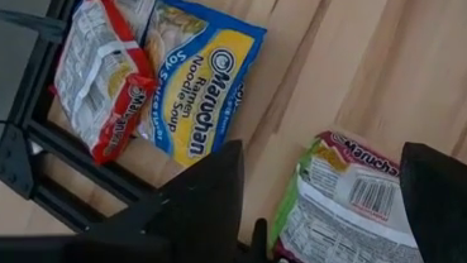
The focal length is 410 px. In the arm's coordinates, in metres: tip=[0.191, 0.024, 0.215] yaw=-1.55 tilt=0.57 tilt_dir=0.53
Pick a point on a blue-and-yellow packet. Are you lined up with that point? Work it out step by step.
Blue-and-yellow packet: at (201, 46)
Spot straight below the gripper: (390, 151)
Gap right in the image ≈ -0.144 m
Gap up in the image ≈ 0.087 m
Image right, in the arm's axes = (cos(yaw), sin(yaw)) = (cos(-1.55), sin(-1.55)) = (0.021, -1.000)
Image up, in the arm's axes = (-sin(yaw), cos(yaw)) = (1.000, 0.021)
Move = gap right × image right + gap up × image up = -0.144 × (0.021, -1.000) + 0.087 × (1.000, 0.021) = (0.084, 0.146) m
Target = tip + move = (0.191, 0.024) + (0.084, 0.146) = (0.275, 0.170) m
Length of the move = √(0.084² + 0.146²) = 0.168 m
Lined up (within 0.02 m)? 0.168 ≥ 0.02, so no
